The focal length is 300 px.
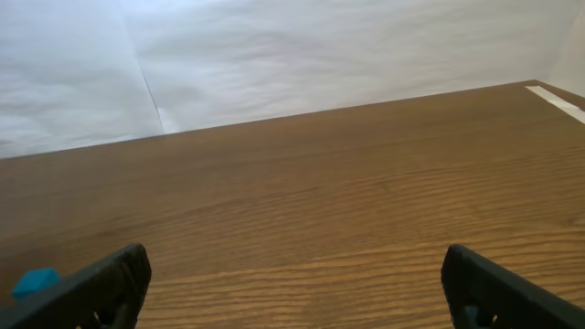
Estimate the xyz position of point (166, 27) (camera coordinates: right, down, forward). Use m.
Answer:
(-0.221, -0.249, 0.530)

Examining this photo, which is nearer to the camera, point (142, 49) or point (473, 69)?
point (142, 49)

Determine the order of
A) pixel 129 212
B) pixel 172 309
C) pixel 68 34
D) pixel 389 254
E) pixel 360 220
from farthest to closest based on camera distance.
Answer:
pixel 68 34 > pixel 129 212 > pixel 360 220 > pixel 389 254 > pixel 172 309

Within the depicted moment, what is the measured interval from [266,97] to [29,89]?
1.481 feet

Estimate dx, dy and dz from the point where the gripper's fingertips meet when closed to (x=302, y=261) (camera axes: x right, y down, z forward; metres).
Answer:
(0.011, 0.069, 0.218)

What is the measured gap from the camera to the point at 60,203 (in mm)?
467

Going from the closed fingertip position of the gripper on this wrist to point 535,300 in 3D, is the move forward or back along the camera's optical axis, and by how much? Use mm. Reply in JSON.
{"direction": "back", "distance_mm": 34}

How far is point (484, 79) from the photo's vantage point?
0.642 metres

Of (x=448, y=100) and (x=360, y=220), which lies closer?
(x=360, y=220)

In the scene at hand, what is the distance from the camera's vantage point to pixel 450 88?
0.645 meters

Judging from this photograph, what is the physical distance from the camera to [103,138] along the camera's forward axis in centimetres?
63.5

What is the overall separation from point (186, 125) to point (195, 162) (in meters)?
0.147

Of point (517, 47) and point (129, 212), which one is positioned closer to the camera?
point (129, 212)

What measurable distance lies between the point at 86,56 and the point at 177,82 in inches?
6.44

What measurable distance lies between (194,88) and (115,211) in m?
0.282

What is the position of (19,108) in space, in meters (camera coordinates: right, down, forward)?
(-0.535, -0.118, 0.586)

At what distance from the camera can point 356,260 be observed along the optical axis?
0.311 m

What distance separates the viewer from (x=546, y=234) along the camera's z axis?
311 mm

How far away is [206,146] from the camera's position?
57.1 centimetres

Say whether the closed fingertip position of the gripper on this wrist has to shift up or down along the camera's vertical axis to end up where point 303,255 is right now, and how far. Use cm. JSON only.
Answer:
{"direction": "down", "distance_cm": 6.4}

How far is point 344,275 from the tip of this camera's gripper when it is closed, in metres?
0.218

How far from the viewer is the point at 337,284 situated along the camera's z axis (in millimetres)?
289

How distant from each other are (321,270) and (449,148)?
303 millimetres

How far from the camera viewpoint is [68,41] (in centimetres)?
52.9

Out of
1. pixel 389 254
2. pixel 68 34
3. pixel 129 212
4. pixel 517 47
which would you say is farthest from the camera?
pixel 517 47

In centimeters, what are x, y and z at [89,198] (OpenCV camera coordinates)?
(-31.7, 4.9, 46.7)

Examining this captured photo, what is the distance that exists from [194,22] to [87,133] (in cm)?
33.3
